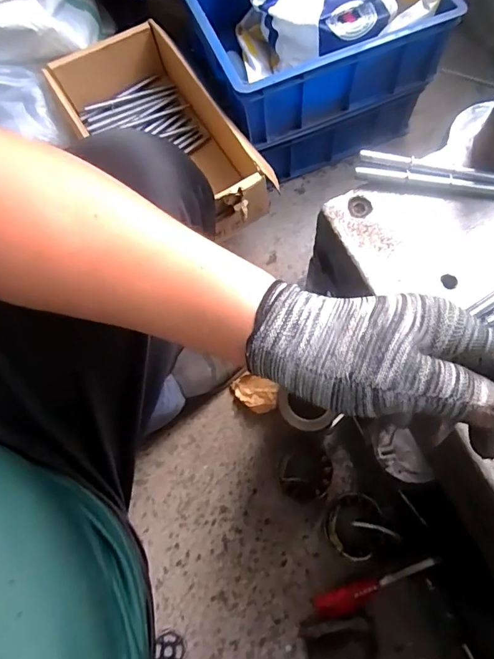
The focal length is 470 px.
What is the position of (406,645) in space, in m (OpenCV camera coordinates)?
(0.233, 0.438, 0.698)

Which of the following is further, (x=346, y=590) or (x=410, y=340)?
(x=346, y=590)

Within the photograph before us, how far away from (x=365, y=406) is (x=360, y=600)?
591mm

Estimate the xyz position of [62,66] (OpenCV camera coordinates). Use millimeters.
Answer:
(-295, -435, 754)

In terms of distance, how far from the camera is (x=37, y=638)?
0.991ft

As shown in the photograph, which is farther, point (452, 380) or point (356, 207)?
point (356, 207)

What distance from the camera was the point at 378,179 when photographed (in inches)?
15.57

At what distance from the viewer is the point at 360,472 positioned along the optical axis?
76.5 cm

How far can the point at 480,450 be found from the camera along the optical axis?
0.862ft

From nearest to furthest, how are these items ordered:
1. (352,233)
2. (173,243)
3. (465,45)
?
(173,243), (352,233), (465,45)

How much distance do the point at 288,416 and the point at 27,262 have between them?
43.8 centimetres

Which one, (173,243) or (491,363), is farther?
(173,243)

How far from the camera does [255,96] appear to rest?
643mm

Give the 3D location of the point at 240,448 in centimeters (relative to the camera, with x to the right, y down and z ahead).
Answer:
(-0.2, 18.4, 79.2)

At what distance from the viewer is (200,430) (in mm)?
801

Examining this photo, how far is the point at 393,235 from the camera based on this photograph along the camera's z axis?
38.9cm

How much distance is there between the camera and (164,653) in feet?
2.415

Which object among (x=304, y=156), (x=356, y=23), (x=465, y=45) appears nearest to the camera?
(x=356, y=23)

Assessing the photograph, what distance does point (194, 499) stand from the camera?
30.65 inches

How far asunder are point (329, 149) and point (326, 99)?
0.559 feet

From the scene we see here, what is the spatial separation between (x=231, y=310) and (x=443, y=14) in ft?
2.216

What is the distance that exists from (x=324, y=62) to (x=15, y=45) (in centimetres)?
47.1

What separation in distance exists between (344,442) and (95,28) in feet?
2.762
